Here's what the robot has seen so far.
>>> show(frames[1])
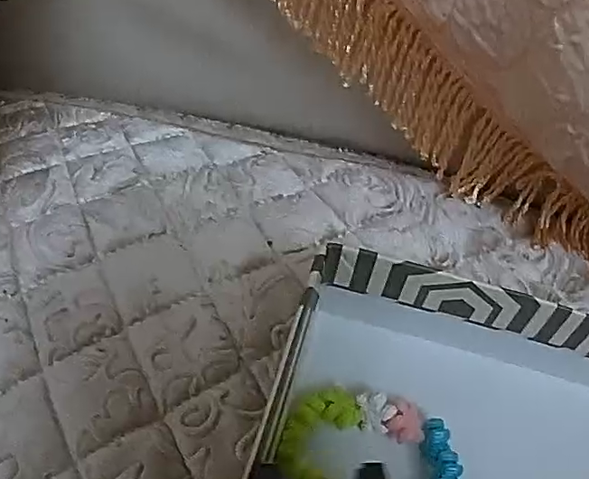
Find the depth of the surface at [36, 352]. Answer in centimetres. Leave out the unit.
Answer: 17
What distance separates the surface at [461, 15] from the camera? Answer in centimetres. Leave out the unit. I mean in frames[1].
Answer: 17
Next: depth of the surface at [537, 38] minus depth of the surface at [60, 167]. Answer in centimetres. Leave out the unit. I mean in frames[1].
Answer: -9
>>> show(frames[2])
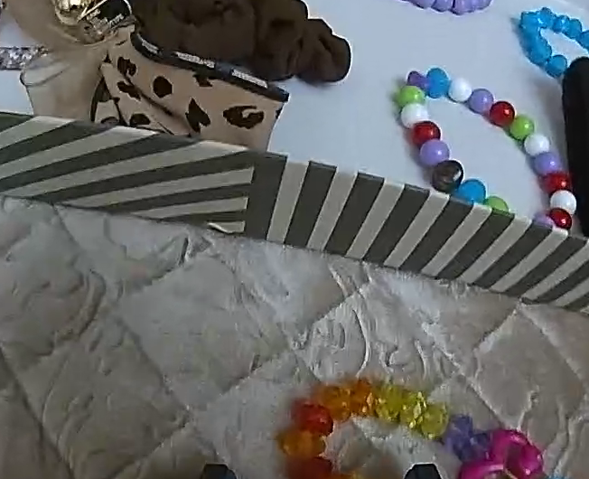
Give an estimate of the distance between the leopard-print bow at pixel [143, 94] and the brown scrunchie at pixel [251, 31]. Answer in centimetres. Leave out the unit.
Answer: 4
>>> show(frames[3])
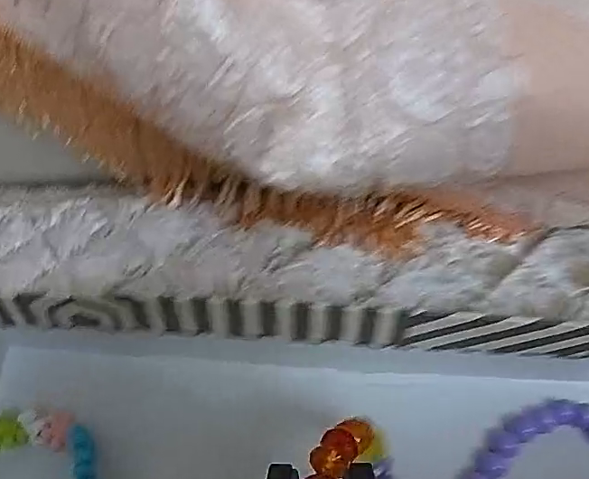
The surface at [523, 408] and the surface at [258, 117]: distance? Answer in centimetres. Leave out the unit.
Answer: 13
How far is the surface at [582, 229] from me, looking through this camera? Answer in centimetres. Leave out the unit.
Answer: 25
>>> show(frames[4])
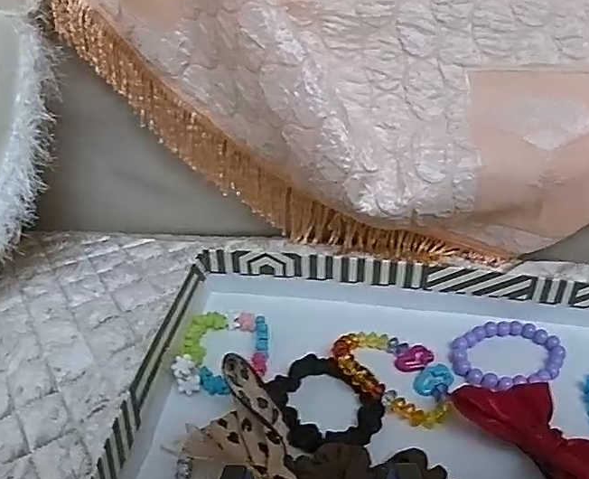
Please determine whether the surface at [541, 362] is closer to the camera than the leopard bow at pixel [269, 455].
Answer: No
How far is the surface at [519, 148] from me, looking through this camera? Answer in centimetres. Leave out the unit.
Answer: 35
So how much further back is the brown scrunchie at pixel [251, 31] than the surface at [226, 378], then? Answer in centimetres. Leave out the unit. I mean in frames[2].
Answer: 3
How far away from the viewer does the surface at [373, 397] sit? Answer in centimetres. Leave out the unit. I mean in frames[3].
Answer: 18
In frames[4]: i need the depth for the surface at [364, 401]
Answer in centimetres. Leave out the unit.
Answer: 29
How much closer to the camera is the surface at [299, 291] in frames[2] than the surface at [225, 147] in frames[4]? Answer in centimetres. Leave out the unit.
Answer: 28
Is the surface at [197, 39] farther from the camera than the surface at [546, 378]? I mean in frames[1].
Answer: Yes
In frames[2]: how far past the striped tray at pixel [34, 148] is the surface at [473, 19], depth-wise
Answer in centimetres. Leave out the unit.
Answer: 11
